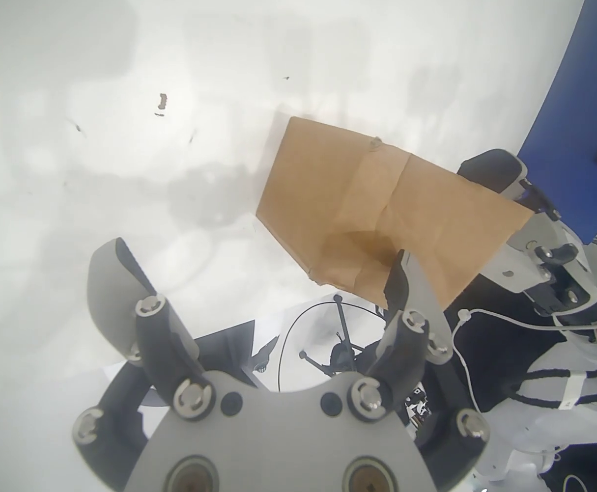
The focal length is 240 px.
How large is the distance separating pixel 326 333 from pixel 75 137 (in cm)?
201.1

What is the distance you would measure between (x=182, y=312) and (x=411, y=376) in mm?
195

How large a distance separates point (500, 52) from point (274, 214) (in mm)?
302

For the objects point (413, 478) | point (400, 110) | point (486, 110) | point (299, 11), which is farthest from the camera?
point (486, 110)

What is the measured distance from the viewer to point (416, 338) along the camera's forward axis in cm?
7.8

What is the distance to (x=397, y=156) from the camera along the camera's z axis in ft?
0.365

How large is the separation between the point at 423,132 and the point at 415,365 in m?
0.242

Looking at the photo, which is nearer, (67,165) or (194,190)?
(67,165)

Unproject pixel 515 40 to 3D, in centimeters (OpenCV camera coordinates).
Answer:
(24.0, -22.5, 23.4)

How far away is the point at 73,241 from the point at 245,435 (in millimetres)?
155

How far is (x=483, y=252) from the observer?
0.384ft

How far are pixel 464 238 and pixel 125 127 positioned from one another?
0.607 ft

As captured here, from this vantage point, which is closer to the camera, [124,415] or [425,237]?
[124,415]

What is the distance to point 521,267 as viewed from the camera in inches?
5.27

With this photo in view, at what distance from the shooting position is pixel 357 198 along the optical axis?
0.119m

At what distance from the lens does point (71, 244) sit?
0.428 ft

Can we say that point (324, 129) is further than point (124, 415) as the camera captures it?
Yes

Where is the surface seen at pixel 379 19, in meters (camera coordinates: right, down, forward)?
(0.056, -0.156, 0.152)

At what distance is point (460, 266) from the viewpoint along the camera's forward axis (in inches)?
4.86

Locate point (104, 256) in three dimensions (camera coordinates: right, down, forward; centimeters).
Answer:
(-7.1, 0.4, 8.1)

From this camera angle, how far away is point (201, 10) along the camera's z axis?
105mm

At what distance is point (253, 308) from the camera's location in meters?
0.253

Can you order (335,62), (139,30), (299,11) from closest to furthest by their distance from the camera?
(139,30)
(299,11)
(335,62)
